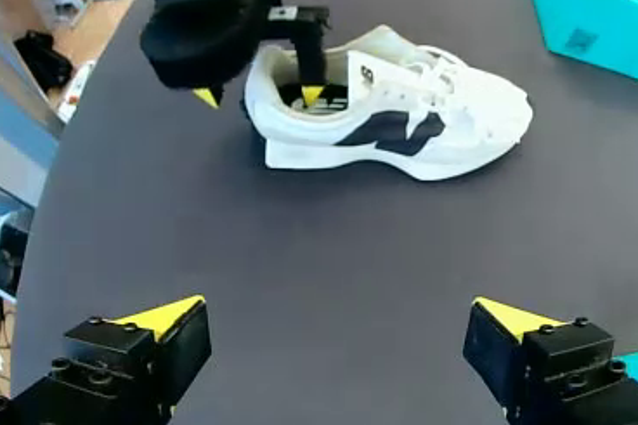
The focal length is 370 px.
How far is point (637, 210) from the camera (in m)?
0.351
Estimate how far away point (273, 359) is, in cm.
29.8
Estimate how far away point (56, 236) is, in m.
0.333
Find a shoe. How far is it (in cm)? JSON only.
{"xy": [403, 104], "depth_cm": 29.8}
